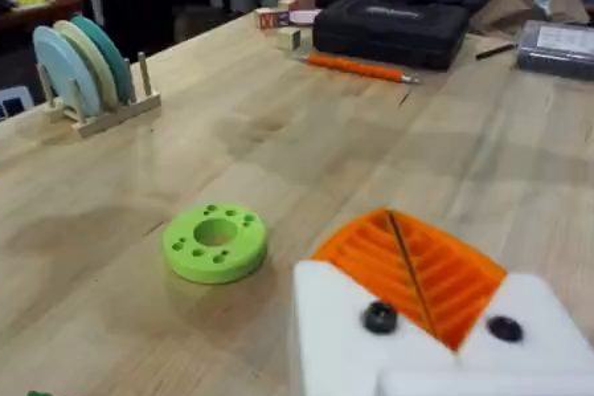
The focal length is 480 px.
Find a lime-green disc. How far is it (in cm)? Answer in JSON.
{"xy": [214, 235], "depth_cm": 43.5}
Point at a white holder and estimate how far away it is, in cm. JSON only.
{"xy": [87, 126], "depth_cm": 58.8}
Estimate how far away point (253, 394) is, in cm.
31.5
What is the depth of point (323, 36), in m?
0.809
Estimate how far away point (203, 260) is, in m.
0.389
